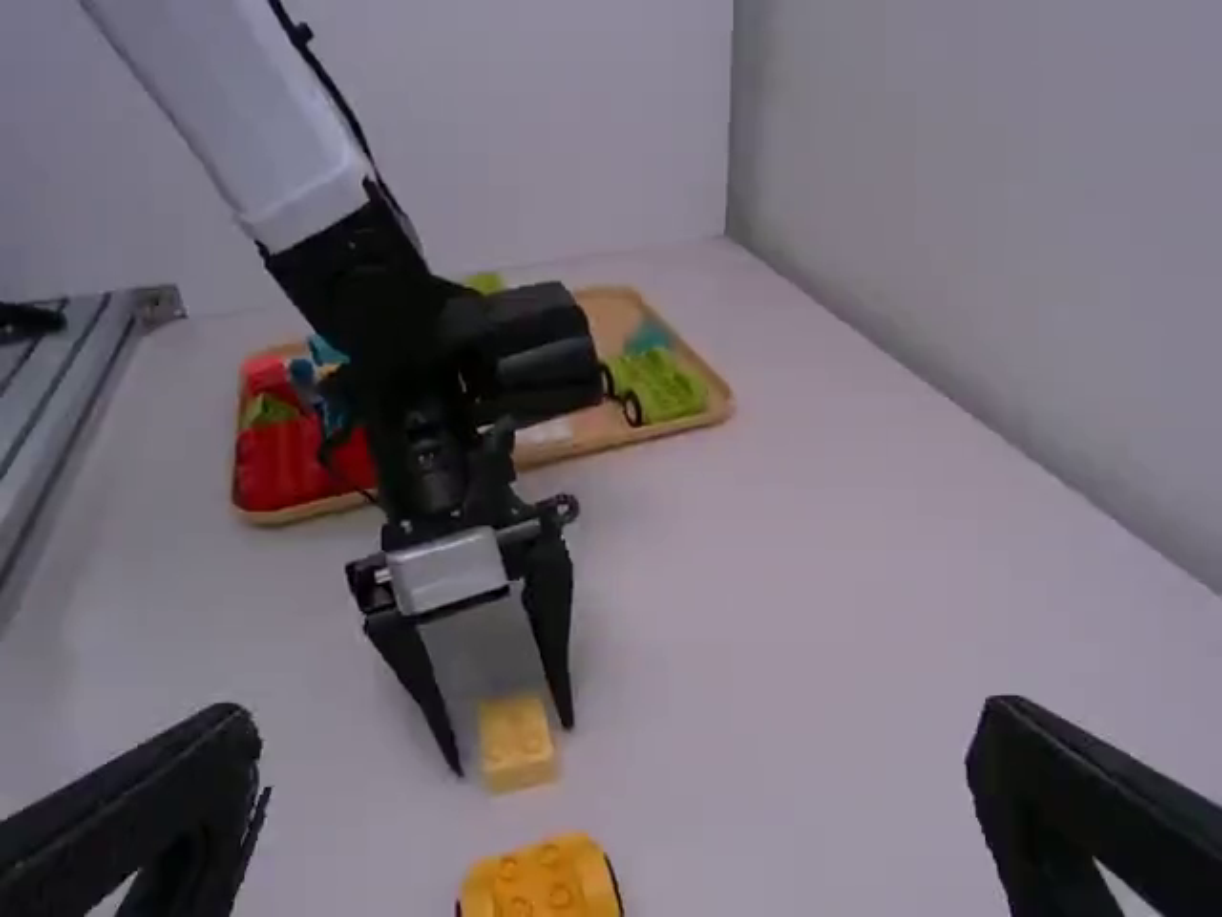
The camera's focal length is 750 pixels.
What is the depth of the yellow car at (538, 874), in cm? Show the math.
True size: about 5.7 cm
Edge pixels: (468, 874), (613, 874)
Size in the image = 613 - 468 = 145 px
Depth = focal length * true size / size in the image = 750 * 5.7 / 145 = 29.5 cm
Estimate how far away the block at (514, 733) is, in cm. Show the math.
True size: about 4.1 cm
Edge pixels: (509, 698), (522, 788)
Size in the image = sqrt((522 - 509)^2 + (788 - 698)^2) = 91 px
Depth = focal length * true size / size in the image = 750 * 4.1 / 91 = 33.8 cm
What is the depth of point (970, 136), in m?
0.557
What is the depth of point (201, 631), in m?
0.424
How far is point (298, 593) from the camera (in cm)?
44.7
